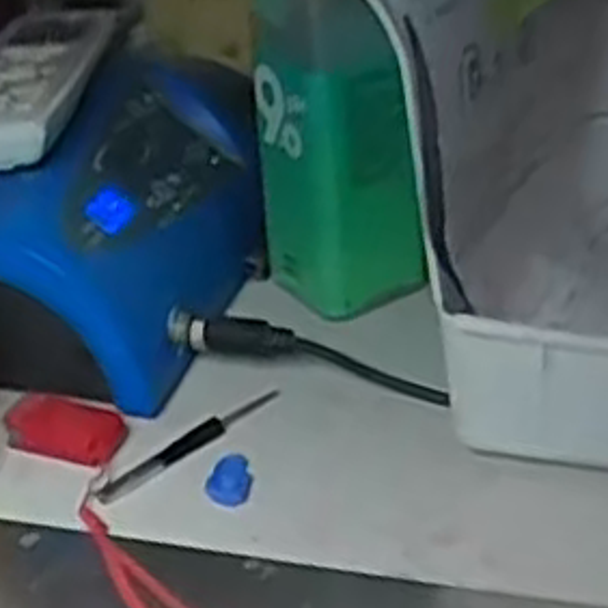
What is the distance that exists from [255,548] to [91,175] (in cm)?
18.0

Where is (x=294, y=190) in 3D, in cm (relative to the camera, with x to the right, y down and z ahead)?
(-0.4, -4.8, 55.4)

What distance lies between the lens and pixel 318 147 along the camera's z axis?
532 mm

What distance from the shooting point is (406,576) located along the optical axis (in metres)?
0.433

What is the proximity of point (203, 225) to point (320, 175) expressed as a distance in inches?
2.33

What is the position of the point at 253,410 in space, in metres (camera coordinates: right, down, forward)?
(-0.020, 0.043, 0.511)

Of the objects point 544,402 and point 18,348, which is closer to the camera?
point 544,402

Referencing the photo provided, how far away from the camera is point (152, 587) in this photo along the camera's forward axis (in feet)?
1.402

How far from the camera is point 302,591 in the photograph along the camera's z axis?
0.424 metres

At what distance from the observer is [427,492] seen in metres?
0.470

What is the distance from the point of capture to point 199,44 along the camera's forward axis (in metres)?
0.735

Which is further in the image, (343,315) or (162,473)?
(343,315)

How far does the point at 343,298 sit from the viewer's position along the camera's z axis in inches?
22.61

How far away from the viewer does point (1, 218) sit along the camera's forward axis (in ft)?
1.636

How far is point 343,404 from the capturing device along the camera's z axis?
0.515 m

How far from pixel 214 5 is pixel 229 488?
34.2cm

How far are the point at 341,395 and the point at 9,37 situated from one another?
23.8 cm

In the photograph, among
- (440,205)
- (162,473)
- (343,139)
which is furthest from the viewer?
(343,139)

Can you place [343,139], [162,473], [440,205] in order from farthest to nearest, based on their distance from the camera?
[343,139] > [162,473] > [440,205]

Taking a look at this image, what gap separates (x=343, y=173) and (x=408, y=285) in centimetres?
6.1

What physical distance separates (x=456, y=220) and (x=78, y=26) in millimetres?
259

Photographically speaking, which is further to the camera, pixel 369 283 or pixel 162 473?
pixel 369 283

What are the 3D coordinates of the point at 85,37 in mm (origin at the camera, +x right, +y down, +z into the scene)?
(-102, -124, 607)
